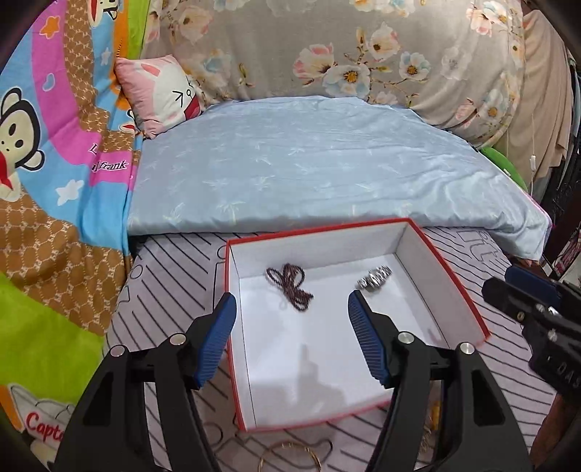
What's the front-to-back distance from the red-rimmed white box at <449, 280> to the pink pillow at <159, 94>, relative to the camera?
roughly 356 mm
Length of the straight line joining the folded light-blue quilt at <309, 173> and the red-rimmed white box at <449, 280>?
roughly 289 mm
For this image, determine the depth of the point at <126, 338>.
roughly 188 mm
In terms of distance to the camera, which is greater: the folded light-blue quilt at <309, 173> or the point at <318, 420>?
the folded light-blue quilt at <309, 173>
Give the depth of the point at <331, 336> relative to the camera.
roughly 212 mm
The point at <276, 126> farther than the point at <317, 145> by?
roughly 118 mm
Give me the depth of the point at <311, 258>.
roughly 268 mm
